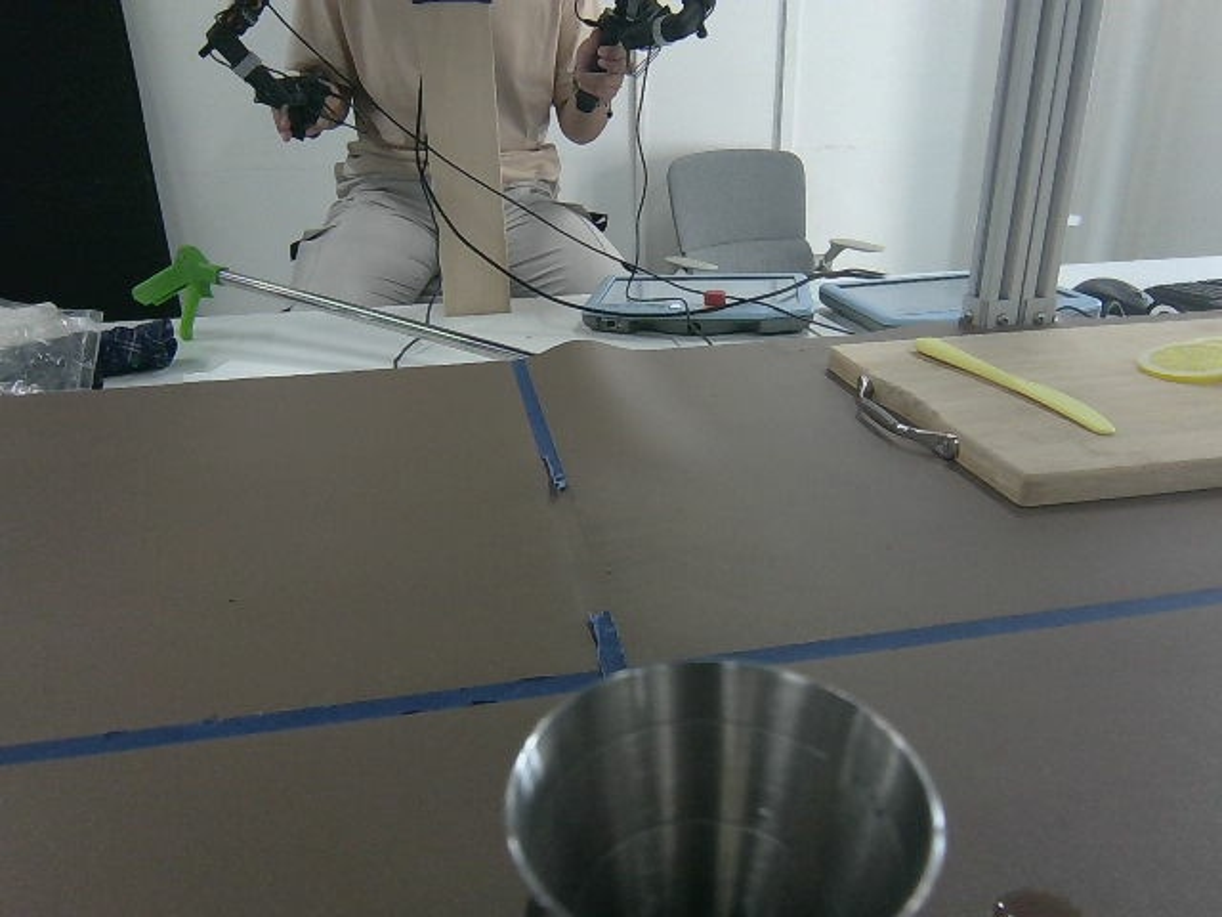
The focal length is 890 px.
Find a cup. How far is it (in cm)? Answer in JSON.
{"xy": [684, 788], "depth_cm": 19.4}
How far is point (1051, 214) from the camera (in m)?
0.675
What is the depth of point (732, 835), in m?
0.196
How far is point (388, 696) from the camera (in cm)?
30.2
